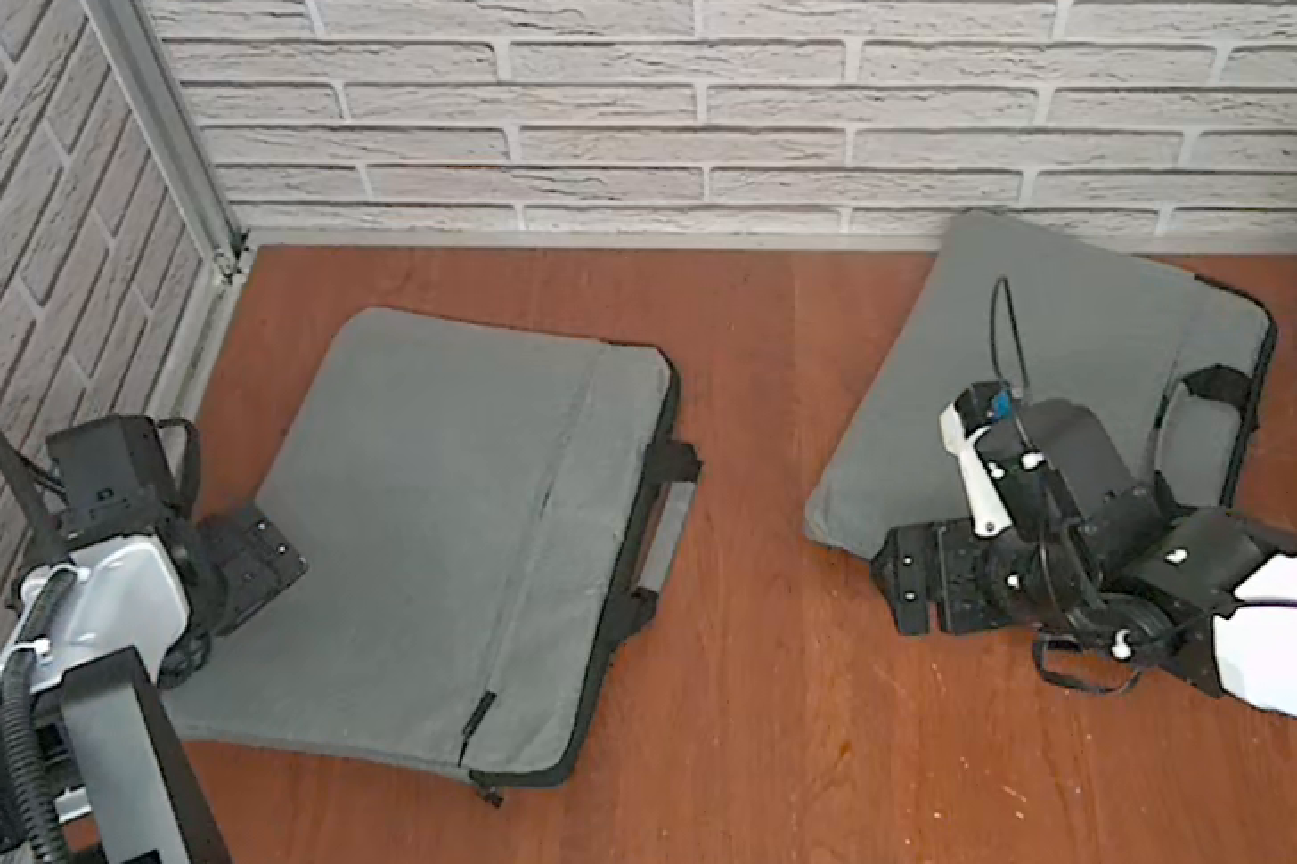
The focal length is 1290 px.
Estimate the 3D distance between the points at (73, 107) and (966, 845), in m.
0.877
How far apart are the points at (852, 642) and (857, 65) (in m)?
0.496
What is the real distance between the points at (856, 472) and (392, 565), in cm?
36.1
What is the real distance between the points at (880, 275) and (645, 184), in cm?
23.8
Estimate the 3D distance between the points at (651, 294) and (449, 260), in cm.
19.7
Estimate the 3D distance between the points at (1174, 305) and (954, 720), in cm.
44.8
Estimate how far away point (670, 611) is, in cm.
98.6
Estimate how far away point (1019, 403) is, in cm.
76.8
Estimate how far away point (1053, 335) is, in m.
1.111
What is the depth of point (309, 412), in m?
1.072
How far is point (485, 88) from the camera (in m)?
1.141
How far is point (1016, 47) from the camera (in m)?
1.113
